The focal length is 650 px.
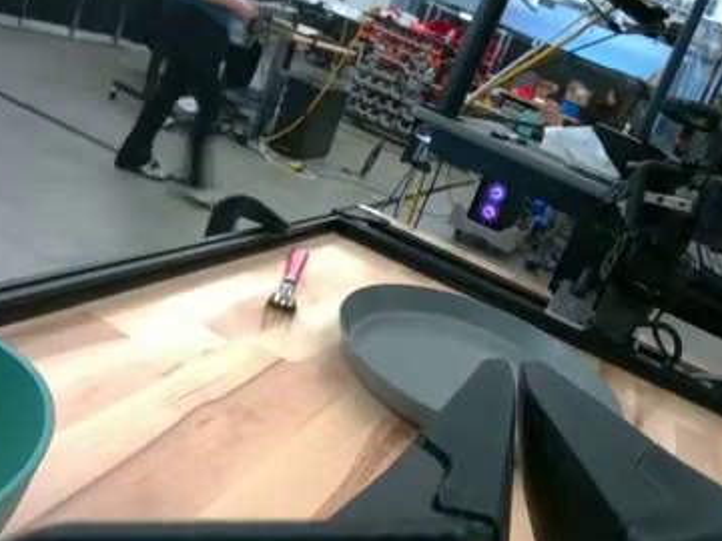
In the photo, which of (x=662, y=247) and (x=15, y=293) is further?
(x=662, y=247)

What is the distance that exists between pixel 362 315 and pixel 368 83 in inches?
158.54

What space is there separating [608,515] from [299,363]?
456 mm

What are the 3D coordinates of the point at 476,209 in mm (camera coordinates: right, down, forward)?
(624, -329, 3445)

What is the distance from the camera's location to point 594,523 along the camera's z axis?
6.2cm

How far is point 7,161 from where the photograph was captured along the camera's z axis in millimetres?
2858

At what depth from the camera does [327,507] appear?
1.216ft

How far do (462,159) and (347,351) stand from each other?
25.18 inches

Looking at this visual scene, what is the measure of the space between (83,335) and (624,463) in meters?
0.449

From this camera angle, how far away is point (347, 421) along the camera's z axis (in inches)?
17.83

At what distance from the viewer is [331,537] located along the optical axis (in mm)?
35

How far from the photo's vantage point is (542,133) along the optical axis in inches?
49.57

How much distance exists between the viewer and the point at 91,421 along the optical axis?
39.1 cm

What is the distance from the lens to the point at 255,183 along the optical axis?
344.9 cm

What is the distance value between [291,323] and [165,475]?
8.40 inches

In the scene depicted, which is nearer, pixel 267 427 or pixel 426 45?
pixel 267 427

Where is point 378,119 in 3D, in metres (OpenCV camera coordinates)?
(0.129, -1.031, 4.461)

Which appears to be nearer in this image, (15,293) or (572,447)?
(572,447)

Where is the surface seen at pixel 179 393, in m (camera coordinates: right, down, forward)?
(-0.114, 0.079, 0.435)

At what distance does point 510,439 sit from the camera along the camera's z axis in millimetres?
74

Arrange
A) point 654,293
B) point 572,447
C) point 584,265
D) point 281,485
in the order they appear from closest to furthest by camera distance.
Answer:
point 572,447 → point 281,485 → point 654,293 → point 584,265

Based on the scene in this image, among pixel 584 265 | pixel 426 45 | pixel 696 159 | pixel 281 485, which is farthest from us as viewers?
pixel 426 45

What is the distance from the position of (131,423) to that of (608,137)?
100.0 cm
